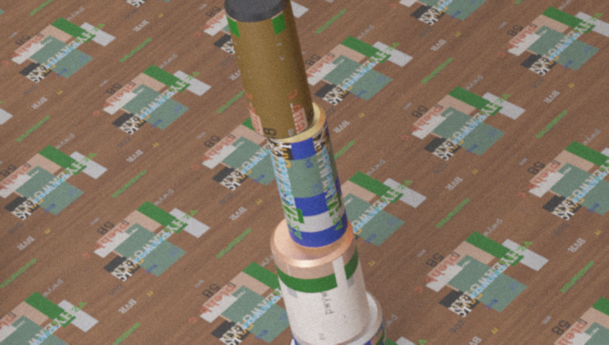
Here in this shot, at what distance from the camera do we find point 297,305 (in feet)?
6.376

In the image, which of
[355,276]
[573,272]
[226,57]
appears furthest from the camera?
[226,57]

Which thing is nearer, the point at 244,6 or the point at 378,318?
the point at 244,6

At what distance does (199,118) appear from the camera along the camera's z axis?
7.704 ft

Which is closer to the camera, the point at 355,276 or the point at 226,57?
the point at 355,276

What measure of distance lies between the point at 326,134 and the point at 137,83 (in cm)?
60.8

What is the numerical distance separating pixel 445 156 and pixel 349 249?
35.1cm

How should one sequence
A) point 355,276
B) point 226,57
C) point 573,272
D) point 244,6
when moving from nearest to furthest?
point 244,6, point 355,276, point 573,272, point 226,57

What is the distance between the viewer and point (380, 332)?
1992mm

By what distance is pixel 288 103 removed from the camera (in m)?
1.791

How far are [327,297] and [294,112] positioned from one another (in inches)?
8.15

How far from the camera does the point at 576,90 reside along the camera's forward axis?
89.76 inches

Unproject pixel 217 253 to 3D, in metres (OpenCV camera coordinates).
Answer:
(-0.087, 0.081, 2.190)

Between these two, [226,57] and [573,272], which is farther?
[226,57]

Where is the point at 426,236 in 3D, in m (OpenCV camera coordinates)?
(0.120, 0.063, 2.159)

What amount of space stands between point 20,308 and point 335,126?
38.6 cm

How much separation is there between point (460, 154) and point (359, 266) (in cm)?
32.7

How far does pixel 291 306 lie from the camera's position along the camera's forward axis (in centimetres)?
195.4

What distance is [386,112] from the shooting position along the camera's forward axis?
2.304m

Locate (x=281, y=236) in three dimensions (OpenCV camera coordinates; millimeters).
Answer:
(-20, 57, 1930)

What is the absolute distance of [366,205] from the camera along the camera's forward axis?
220.5cm

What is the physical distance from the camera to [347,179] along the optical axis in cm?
223.8
